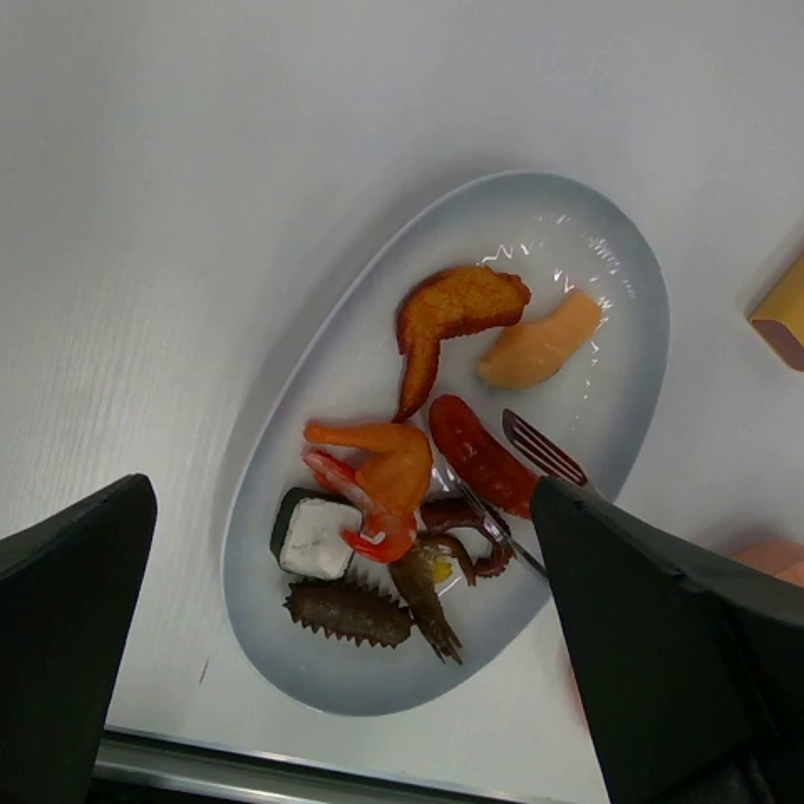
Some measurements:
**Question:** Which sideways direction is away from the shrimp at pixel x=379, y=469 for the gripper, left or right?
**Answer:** Left

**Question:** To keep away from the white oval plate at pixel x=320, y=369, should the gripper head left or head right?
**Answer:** Right

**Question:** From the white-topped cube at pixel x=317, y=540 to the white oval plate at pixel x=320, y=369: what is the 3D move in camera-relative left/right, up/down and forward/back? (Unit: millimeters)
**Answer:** 2mm to the right, 89mm up, 3mm forward

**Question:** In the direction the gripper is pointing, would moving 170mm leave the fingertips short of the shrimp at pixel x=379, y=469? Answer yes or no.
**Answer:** No

